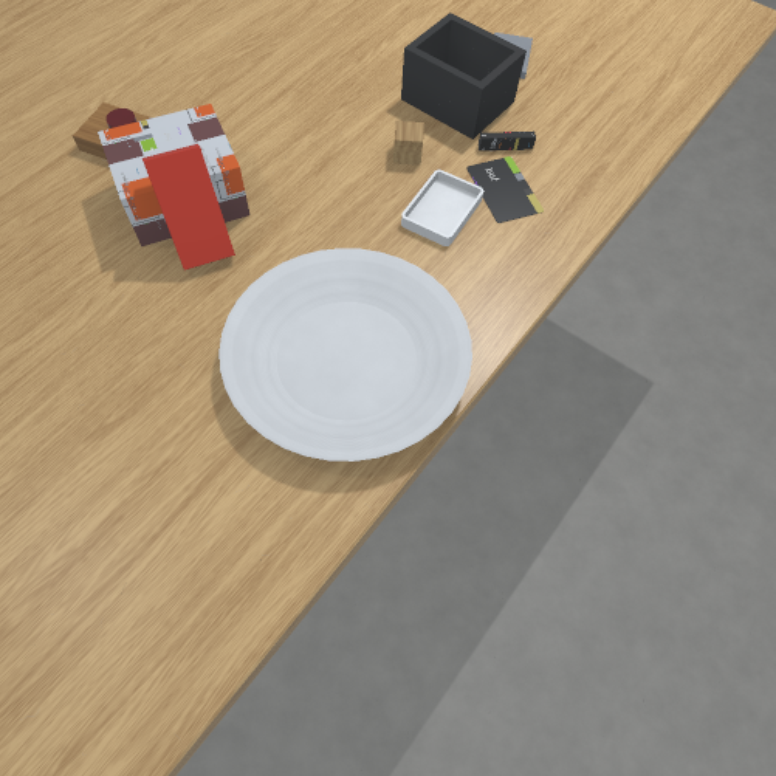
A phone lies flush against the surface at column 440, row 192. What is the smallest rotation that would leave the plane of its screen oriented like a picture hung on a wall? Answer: 89 degrees
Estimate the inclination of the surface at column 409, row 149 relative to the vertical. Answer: 1 degree
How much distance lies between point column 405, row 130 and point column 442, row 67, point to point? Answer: 3.0 inches
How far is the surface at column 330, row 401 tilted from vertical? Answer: 90 degrees
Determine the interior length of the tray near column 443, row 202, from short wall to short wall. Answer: 2.9 inches
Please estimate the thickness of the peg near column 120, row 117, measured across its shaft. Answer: 1.2 inches
